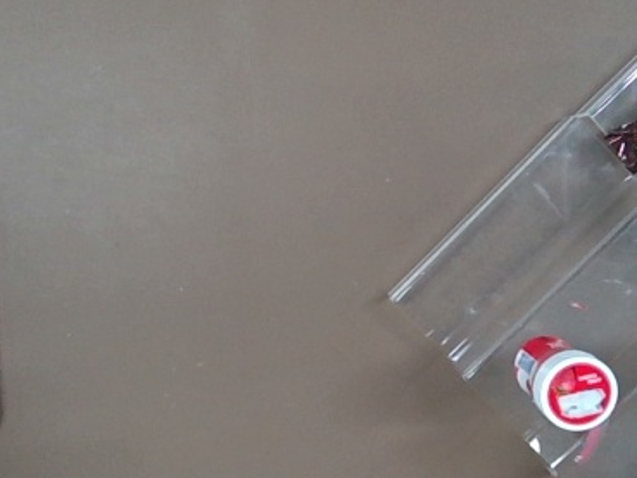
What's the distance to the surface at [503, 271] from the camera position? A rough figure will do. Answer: About 60 cm
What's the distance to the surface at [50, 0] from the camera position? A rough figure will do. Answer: About 62 cm
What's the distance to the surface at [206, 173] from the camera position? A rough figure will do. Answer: About 62 cm
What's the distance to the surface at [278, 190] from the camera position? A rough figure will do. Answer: About 62 cm
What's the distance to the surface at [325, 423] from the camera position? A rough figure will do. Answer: About 62 cm
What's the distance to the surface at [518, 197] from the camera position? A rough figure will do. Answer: About 60 cm
